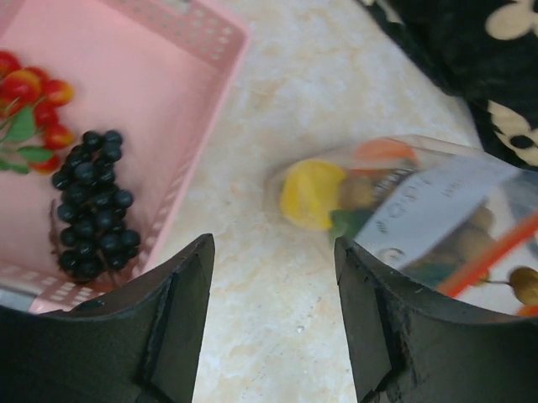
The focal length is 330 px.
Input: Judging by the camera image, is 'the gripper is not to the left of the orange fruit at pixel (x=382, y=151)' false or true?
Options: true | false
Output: false
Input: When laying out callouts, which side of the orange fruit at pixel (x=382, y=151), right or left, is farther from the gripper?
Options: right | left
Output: right
